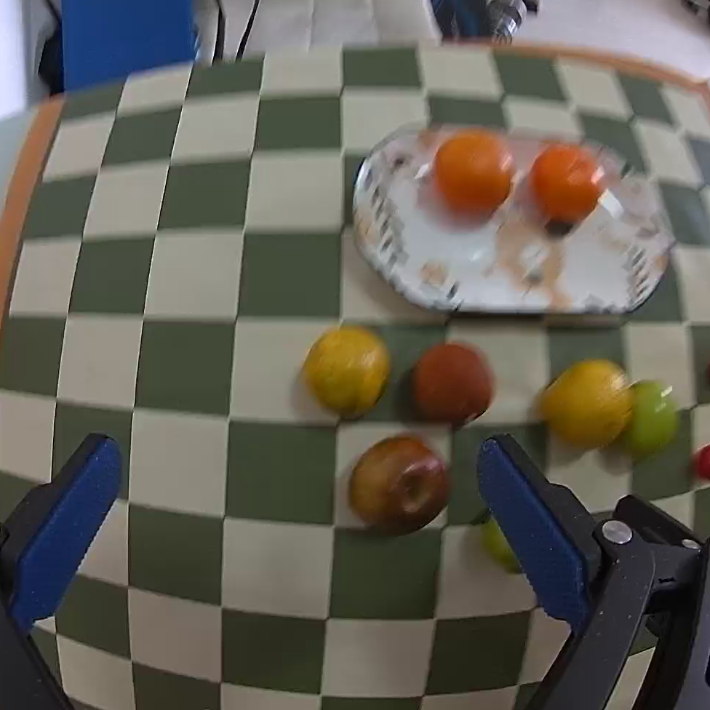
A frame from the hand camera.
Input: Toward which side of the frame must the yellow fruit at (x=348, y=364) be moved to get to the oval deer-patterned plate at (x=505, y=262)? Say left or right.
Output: Right
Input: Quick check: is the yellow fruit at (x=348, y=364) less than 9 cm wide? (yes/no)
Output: Yes
